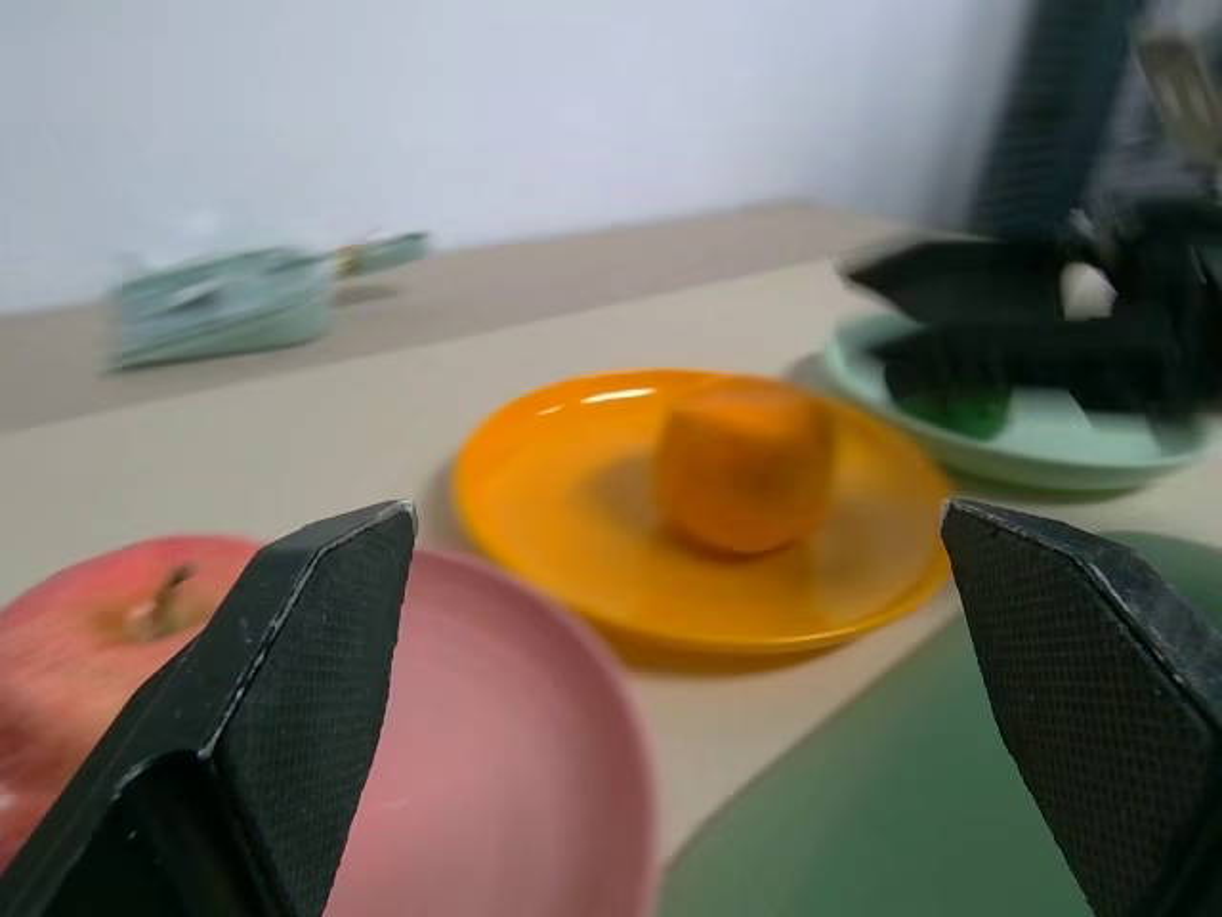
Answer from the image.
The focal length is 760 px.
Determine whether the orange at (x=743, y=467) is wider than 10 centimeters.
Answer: no
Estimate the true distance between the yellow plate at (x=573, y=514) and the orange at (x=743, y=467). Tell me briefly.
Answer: 7.6 centimeters
